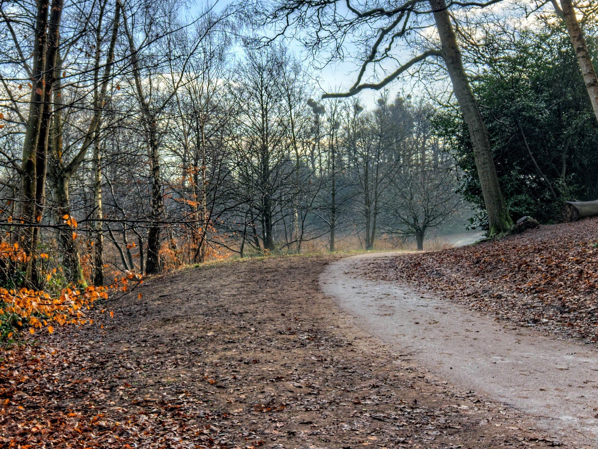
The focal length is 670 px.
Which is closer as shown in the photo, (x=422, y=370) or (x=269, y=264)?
(x=422, y=370)

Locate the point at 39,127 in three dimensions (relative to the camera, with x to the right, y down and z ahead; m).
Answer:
(-3.62, -1.34, 8.87)

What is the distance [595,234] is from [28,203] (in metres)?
10.4

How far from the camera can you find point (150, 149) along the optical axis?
53.1 feet

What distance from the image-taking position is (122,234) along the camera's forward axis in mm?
12106

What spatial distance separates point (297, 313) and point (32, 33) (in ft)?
18.3

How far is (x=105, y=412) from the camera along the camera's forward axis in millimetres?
6237

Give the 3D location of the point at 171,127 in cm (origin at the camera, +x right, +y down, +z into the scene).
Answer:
(-413, -305, 2047)

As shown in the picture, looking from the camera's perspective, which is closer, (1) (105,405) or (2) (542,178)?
(1) (105,405)

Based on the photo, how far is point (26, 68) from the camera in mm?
8708

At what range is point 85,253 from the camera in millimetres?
13534

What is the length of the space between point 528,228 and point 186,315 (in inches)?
408

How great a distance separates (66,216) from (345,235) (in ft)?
152

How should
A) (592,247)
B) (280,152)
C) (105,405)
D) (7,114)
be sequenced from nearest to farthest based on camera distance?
(105,405) → (7,114) → (592,247) → (280,152)

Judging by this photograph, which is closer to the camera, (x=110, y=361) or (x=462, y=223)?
(x=110, y=361)

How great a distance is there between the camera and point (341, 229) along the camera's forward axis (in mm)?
47503

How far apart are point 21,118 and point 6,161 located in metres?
1.12

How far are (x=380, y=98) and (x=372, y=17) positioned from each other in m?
4.84

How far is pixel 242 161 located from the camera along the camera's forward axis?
2663 cm

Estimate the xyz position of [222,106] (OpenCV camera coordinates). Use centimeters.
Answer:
(-292, -429, 2380)

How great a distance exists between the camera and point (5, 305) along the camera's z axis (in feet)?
22.3

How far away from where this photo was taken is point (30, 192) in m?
9.11

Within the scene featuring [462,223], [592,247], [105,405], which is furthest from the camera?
[462,223]
